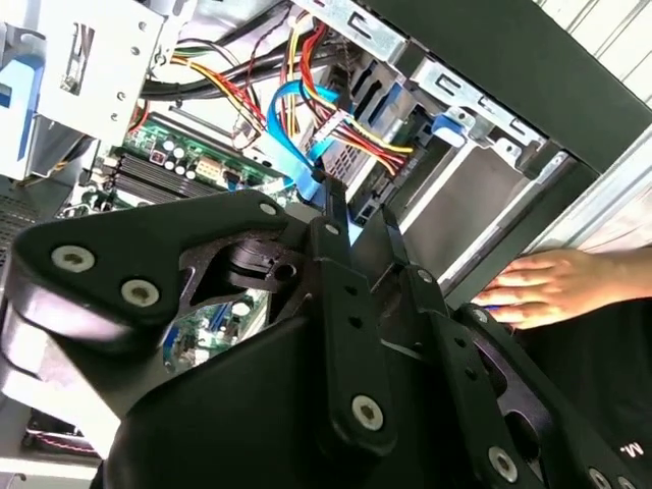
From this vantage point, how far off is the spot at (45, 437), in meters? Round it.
Depth: 0.32 meters.
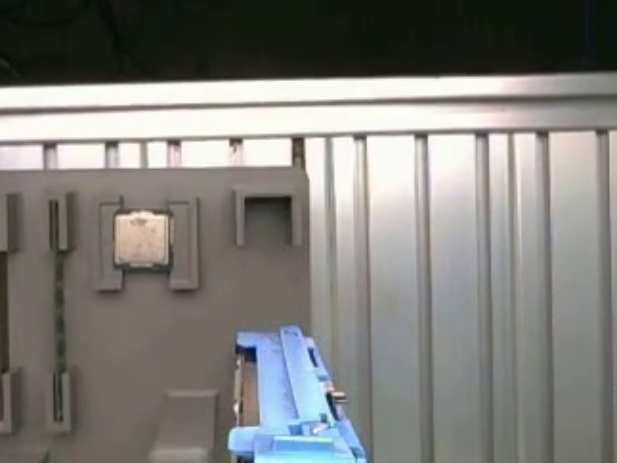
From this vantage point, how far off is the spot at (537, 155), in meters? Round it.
Depth: 0.50 meters.
